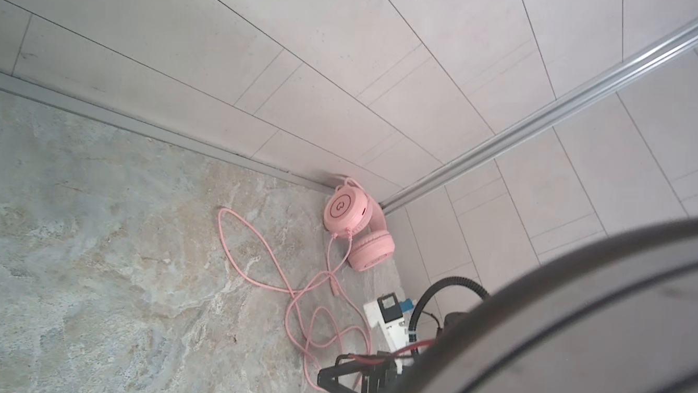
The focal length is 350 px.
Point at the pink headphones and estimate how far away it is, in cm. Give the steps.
Location: (353, 213)
Opposite edges: (335, 190), (382, 261)
Span in the image = √((382 − 335)² + (261 − 190)²) = 85 px
True span ≈ 16.5 cm
Distance from the camera = focal length × true span / span in the image = 350 × 16.5 / 85 = 67.9 cm
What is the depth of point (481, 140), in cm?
83.0
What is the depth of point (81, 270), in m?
0.360
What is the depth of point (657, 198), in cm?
65.6
